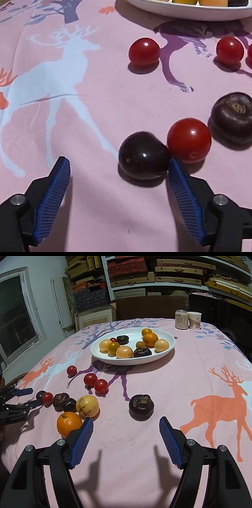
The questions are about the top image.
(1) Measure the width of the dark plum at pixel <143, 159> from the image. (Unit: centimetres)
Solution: 3.2 centimetres
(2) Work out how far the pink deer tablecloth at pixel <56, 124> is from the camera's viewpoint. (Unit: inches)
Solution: 6.5 inches
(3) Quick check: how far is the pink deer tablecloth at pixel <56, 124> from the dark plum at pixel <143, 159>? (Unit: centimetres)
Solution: 8.7 centimetres
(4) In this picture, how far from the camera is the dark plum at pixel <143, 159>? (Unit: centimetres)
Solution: 11.3 centimetres
